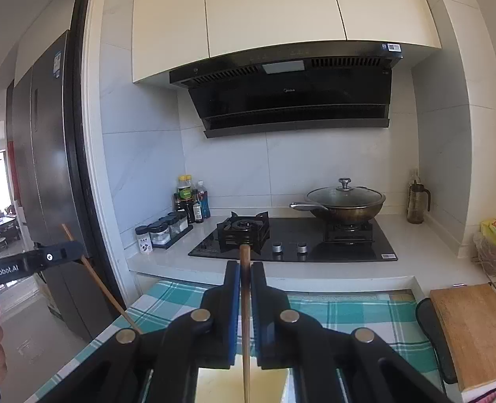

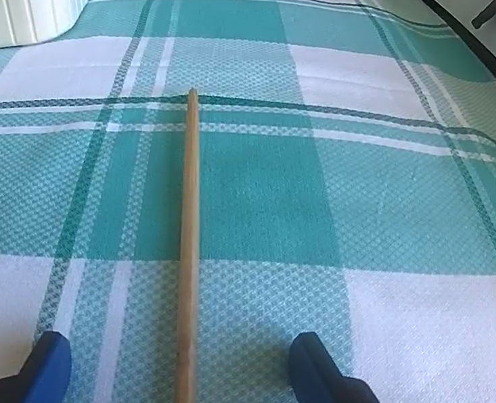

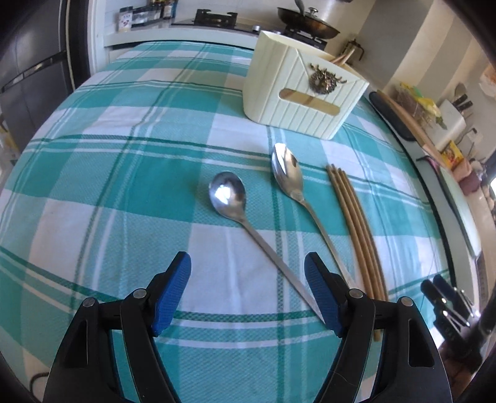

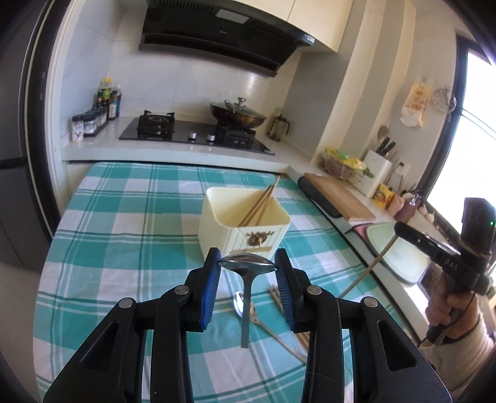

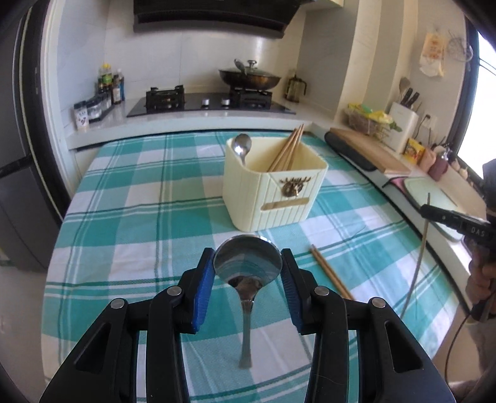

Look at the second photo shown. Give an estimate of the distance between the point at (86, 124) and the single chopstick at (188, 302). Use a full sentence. Taking depth into account, the point at (86, 124) and the single chopstick at (188, 302) are 10.3 cm apart.
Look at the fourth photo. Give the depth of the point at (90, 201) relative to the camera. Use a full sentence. From the look of it, the point at (90, 201) is 39.7 cm from the camera.
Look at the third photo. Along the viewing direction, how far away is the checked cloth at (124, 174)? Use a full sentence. The checked cloth at (124, 174) is at a depth of 16.5 cm.
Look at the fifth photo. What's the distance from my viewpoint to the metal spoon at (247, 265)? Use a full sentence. The camera is separated from the metal spoon at (247, 265) by 11.0 cm.
